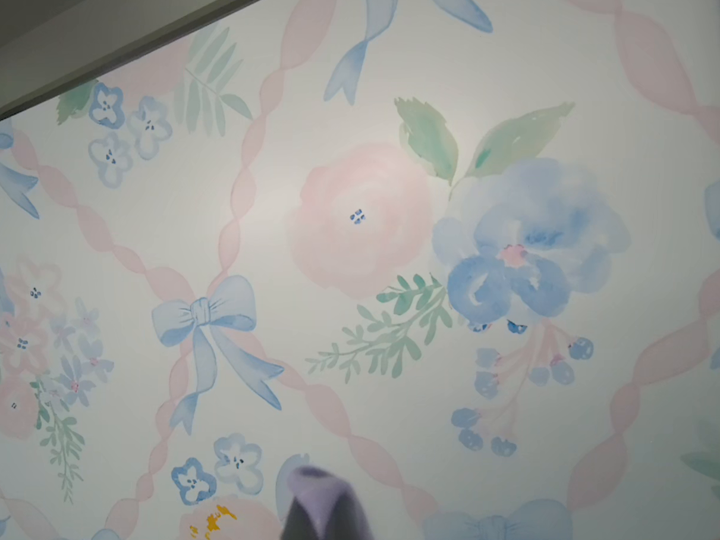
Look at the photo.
The camera depth at the spot at pixel (143, 272) is 0.464 metres.
Along the camera's viewing axis, the spot at pixel (294, 408) is 0.445 metres out.
In this image, the depth of the spot at pixel (9, 276) is roughly 0.498 metres.
